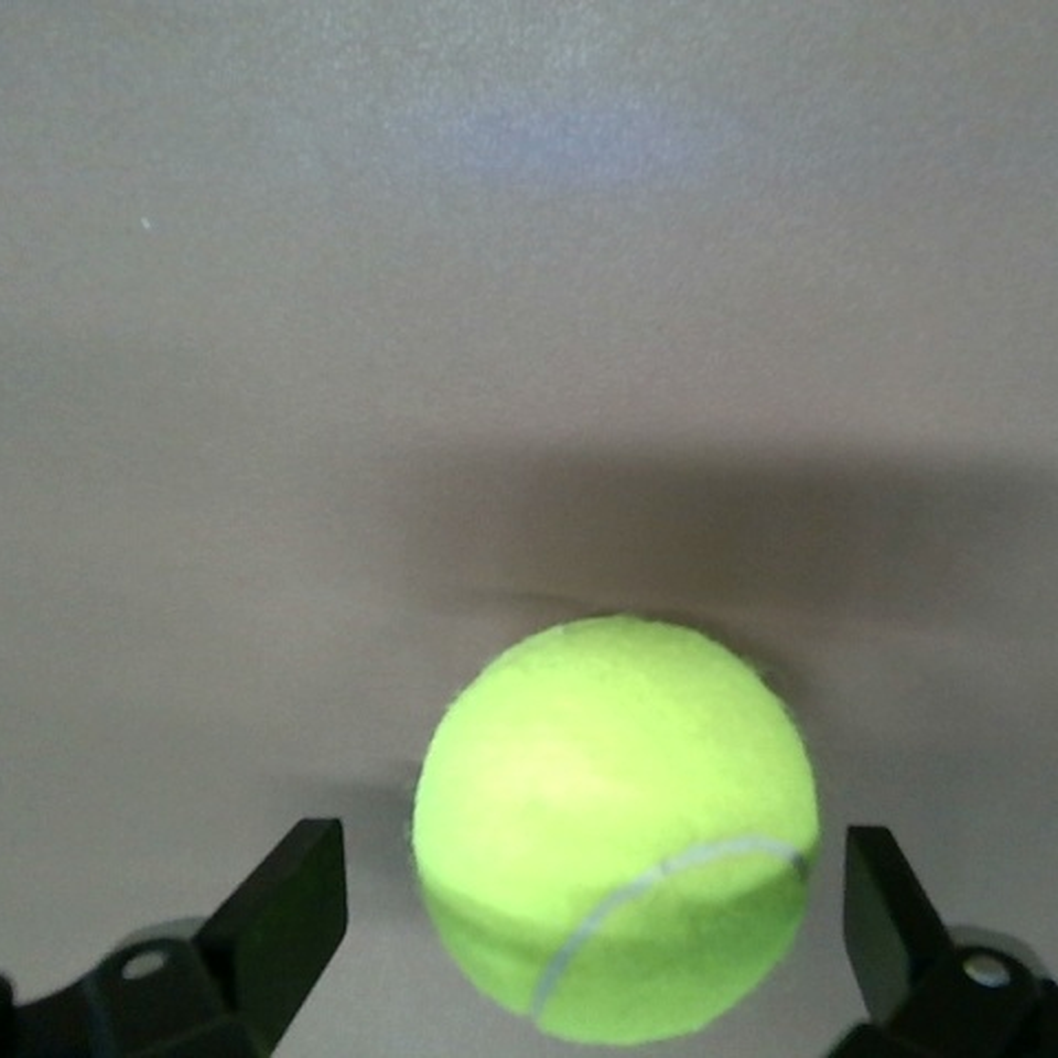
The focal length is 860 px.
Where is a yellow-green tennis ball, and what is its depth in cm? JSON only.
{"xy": [616, 814], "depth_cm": 11.2}
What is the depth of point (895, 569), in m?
0.161
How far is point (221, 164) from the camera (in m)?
0.144
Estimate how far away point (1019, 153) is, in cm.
14.1
